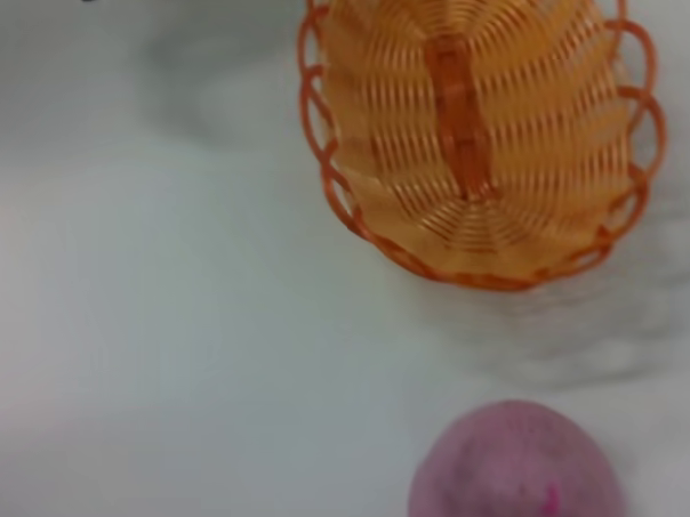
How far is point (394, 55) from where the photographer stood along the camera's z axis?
11.48 inches

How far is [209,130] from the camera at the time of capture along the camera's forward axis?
30.1 centimetres

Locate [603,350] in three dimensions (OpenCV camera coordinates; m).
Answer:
(0.095, 0.034, 0.255)

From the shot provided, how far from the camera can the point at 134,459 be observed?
9.96 inches

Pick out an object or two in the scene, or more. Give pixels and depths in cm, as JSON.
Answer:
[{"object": "basket", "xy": [479, 123], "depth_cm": 28.2}]

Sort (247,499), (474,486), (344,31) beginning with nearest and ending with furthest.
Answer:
1. (474,486)
2. (247,499)
3. (344,31)

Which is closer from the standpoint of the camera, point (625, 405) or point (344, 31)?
point (625, 405)

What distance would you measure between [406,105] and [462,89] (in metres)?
0.025

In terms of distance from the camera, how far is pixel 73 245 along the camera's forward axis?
0.286 metres

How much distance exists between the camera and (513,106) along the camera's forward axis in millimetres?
280

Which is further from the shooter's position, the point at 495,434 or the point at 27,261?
the point at 27,261

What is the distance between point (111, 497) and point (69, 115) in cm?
16.4

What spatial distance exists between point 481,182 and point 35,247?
18.2 cm

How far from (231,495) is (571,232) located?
152 mm

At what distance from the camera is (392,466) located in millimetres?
246

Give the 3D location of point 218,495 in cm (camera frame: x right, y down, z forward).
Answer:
(-4.5, 8.4, 24.6)

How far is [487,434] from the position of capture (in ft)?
0.683

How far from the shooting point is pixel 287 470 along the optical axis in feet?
0.813
